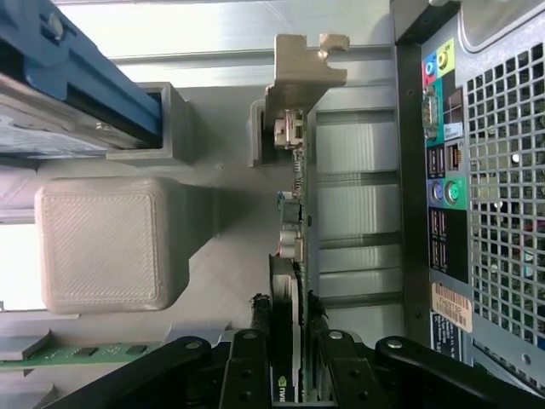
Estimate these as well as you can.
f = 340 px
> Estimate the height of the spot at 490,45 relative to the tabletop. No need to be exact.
Its height is 74 millimetres.
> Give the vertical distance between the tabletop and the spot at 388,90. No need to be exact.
It's 0 millimetres up.
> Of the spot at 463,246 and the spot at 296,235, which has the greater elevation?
The spot at 296,235 is higher.
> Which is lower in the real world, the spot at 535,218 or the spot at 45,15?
It's the spot at 535,218.
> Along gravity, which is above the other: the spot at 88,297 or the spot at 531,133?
The spot at 88,297 is higher.
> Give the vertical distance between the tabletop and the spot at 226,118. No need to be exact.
It's 0 millimetres up.
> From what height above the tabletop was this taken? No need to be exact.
It's 212 millimetres up.
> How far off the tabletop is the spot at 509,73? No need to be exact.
Its height is 85 millimetres.
